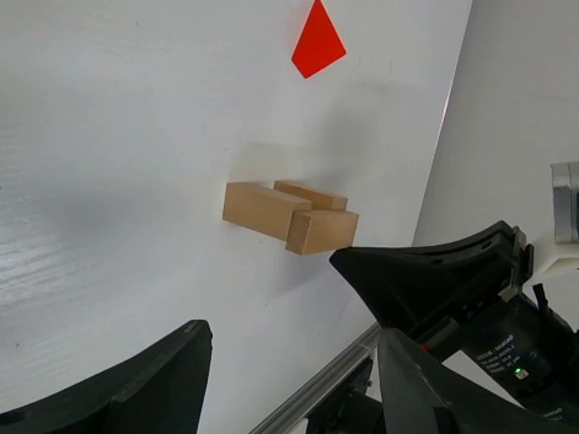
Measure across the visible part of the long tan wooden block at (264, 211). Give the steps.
Actual size ~ 2.7 cm
Opposite edges: (258, 231), (271, 190)
Apparent size = sqrt((271 - 258)**2 + (231 - 190)**2) = 43 px
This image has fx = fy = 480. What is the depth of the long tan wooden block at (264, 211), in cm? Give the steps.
Depth = focal length * actual size / apparent size = 480 * 2.7 / 43 = 30.1 cm
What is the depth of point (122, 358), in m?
0.273
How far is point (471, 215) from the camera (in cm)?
78.0
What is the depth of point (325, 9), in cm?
32.4
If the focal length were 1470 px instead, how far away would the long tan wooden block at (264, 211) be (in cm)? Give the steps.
Depth = focal length * actual size / apparent size = 1470 * 2.7 / 43 = 92.3 cm
